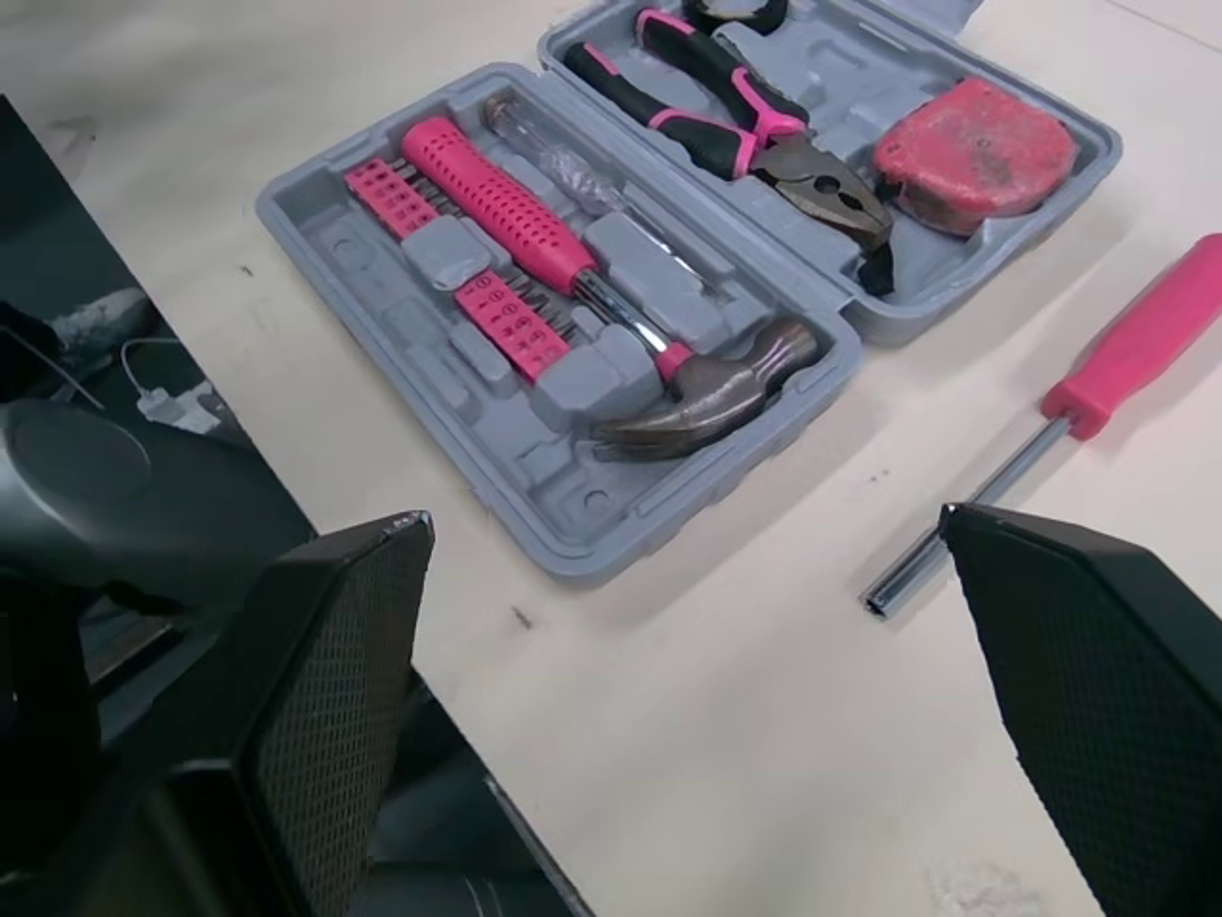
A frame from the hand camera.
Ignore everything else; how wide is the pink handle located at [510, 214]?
0.020 m
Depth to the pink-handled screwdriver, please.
0.228 m
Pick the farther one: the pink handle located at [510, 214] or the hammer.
The pink handle
